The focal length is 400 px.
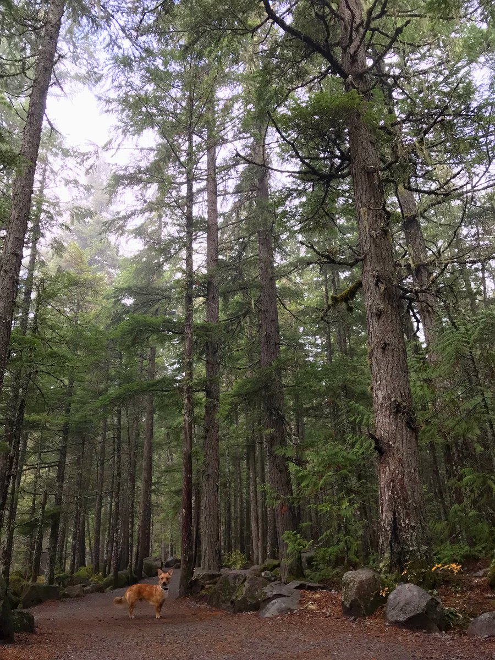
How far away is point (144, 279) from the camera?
78.7 feet

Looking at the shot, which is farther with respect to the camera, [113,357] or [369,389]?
[113,357]

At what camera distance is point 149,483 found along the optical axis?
21297 mm

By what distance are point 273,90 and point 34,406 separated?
13.2 metres

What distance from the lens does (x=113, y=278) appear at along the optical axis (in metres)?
37.9

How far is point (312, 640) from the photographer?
5.06m

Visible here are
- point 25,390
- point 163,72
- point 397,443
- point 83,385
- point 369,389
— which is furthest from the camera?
point 83,385

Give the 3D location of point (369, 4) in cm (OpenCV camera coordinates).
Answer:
(271, -725, 898)

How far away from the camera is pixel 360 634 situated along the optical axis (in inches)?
194

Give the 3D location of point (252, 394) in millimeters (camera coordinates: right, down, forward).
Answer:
(174, 2136, 13461)

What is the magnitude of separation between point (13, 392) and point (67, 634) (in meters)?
7.70

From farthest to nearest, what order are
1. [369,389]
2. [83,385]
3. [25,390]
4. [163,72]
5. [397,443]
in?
[83,385], [163,72], [25,390], [369,389], [397,443]

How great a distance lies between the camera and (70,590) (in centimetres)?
1619

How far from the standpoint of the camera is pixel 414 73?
7.93 meters

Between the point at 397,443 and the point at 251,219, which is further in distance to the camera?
the point at 251,219

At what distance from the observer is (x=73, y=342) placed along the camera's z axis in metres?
11.9

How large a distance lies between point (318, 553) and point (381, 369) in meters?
5.13

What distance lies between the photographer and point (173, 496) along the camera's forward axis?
905 inches

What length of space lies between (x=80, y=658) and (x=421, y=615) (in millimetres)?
4334

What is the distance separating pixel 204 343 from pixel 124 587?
11.8m

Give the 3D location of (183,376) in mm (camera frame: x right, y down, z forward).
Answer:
(-2021, 1478, 12844)

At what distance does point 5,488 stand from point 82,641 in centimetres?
416

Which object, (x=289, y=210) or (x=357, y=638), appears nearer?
(x=357, y=638)
